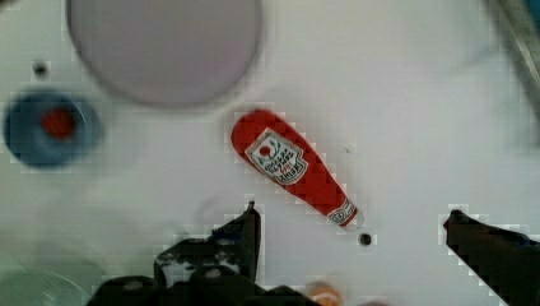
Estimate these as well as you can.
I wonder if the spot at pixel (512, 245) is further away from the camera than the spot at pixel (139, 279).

yes

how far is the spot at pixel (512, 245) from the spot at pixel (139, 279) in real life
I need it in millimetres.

114

